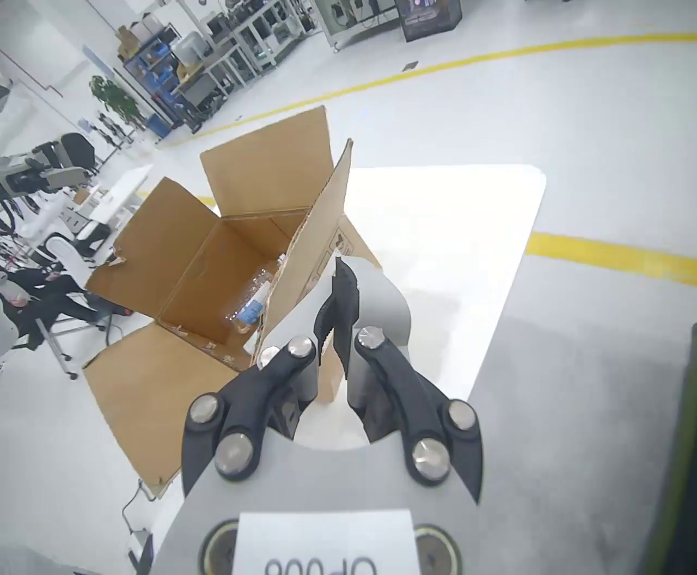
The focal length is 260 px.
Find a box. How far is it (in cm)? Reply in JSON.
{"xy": [179, 261], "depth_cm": 47.5}
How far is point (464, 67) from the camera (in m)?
1.743
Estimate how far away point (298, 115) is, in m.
0.298
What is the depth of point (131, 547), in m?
1.021
